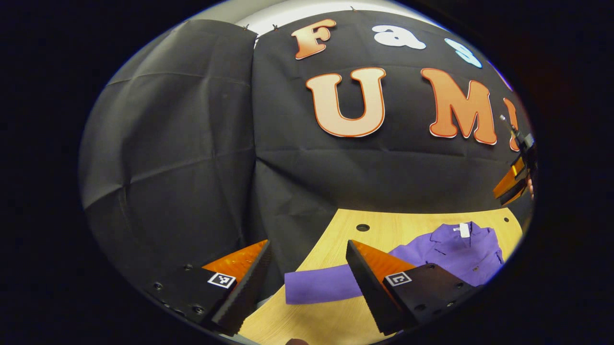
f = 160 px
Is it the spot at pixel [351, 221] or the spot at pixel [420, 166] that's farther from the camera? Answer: spot at pixel [351, 221]
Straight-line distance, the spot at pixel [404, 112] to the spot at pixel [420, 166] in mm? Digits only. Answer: 250
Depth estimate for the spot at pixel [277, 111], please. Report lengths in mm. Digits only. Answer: 700
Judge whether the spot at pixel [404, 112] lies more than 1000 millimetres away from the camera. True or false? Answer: False
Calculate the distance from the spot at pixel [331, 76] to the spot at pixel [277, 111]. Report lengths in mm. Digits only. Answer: 333
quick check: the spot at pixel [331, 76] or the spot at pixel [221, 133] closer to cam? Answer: spot at pixel [331, 76]
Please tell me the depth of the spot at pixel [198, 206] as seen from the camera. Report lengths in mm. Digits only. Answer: 513
